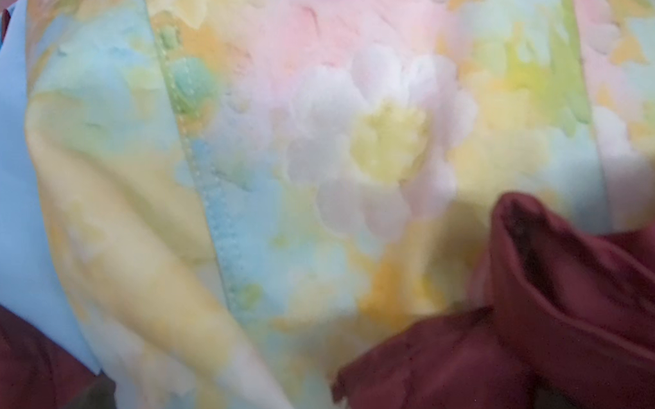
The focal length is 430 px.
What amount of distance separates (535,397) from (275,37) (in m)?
0.092

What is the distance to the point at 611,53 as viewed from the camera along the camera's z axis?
107 millimetres

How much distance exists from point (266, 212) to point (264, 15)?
46 mm

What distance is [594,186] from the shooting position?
0.333 ft

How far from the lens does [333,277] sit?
0.313ft

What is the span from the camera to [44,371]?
145 mm

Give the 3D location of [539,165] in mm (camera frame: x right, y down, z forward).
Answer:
(49, -9, 99)

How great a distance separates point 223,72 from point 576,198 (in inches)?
3.40

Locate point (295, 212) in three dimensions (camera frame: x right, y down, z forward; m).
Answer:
(-0.007, 0.001, 0.097)

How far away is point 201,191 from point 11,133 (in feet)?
0.281

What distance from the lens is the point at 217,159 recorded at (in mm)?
97

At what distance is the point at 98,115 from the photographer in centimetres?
9.4

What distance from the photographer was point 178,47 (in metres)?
0.099

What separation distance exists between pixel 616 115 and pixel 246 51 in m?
0.091

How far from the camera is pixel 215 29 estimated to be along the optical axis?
4.00 inches

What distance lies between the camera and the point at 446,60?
10.3 cm

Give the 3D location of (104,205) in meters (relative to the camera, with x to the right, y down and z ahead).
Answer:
(-0.046, 0.000, 0.089)
